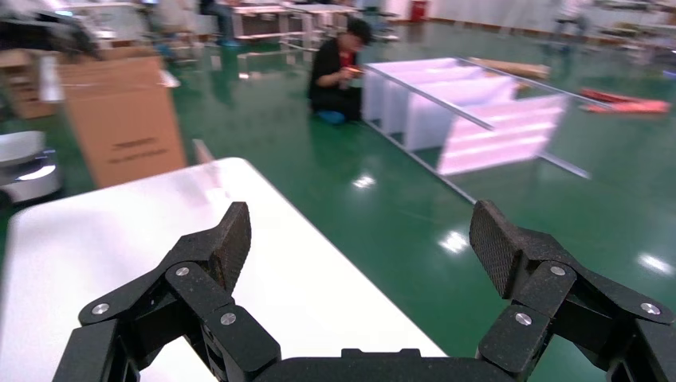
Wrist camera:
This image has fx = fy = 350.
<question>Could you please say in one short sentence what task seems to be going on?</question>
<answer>A person seems to be working on a metal-framed unit with white panels, possibly assembling it.</answer>
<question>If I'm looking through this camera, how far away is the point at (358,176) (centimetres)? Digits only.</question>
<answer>244</answer>
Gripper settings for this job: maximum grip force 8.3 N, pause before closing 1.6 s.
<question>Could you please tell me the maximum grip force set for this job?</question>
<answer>8.3 N</answer>
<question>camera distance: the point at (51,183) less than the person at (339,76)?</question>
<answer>yep</answer>
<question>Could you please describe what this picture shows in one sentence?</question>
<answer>A black two-fingered gripper is open in front of a white tabletop in a workshop-like room with a glossy green floor, where a person in dark clothing crouches beside a white-panelled metal frame lying on the floor, near a large cardboard box.</answer>
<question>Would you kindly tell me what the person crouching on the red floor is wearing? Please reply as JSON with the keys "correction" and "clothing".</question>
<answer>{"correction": "The floor is green, not red.", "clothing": "dark clothing"}</answer>
